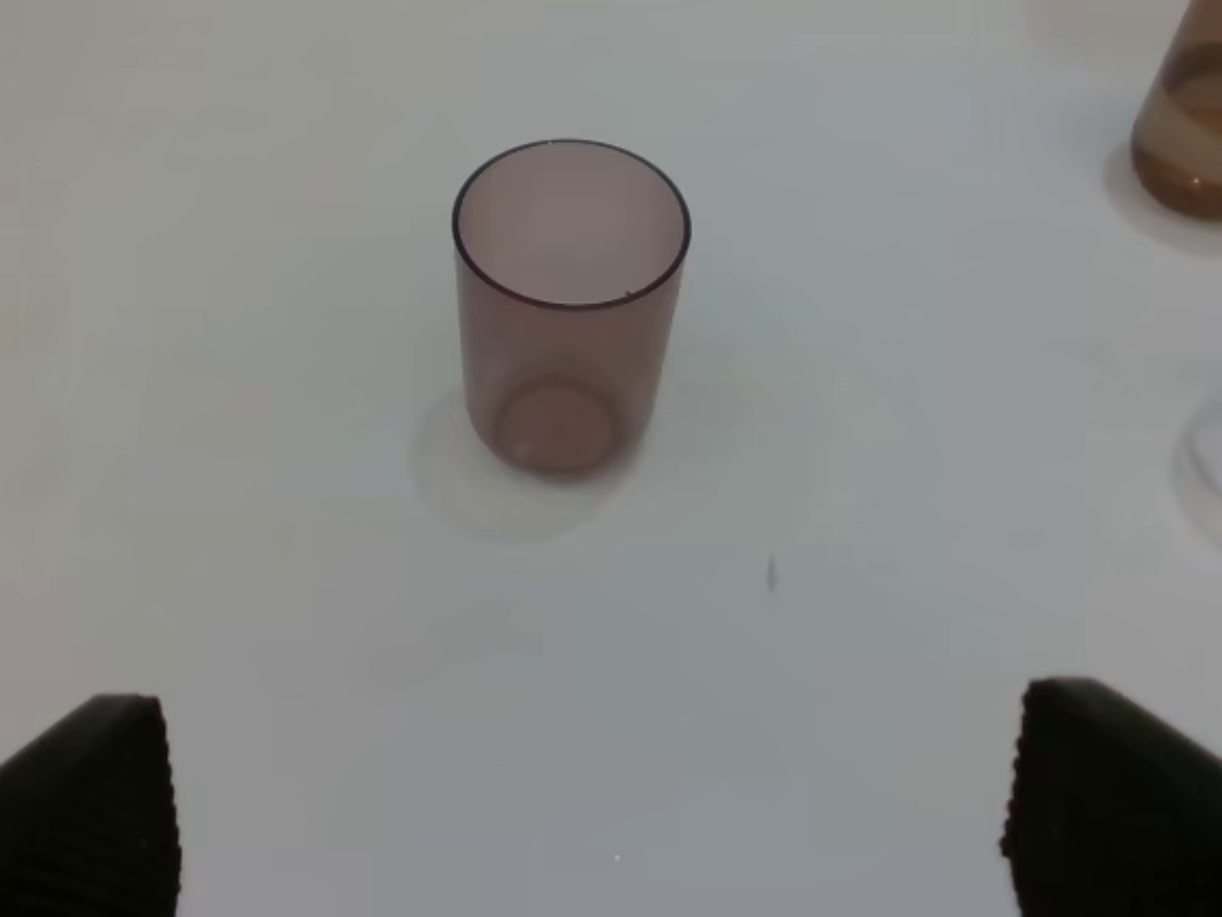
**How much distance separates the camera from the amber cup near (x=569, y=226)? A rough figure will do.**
15 inches

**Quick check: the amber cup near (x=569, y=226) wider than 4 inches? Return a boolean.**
false

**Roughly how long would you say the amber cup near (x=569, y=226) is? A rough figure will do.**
4 inches

